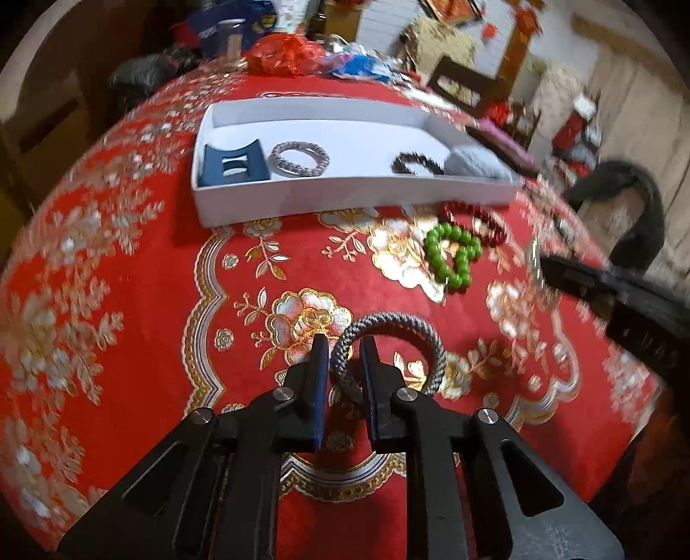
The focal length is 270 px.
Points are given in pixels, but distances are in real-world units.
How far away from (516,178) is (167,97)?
2.162ft

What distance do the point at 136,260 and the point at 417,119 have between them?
0.421 m

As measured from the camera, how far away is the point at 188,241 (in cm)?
15.8

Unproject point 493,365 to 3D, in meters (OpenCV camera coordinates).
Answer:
(0.095, 0.052, 0.141)

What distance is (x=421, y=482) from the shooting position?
0.046m

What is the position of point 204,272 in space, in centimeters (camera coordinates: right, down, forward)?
(-8.3, -0.6, 14.7)

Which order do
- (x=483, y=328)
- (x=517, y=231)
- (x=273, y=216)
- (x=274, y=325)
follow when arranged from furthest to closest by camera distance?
1. (x=517, y=231)
2. (x=273, y=216)
3. (x=483, y=328)
4. (x=274, y=325)

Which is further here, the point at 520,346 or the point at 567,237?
the point at 567,237

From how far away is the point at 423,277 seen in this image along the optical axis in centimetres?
17.4

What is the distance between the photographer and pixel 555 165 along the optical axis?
186.3cm

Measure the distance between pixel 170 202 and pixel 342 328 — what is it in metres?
0.172

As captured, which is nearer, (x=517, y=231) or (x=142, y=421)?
(x=142, y=421)

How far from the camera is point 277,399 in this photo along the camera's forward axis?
76 millimetres

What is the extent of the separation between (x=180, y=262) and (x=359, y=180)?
133 mm

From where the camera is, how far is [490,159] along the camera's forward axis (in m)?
0.228

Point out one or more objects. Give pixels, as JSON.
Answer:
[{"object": "grey braided ring", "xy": [390, 344]}]

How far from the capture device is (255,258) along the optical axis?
15.9cm

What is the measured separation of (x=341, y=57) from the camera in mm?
506
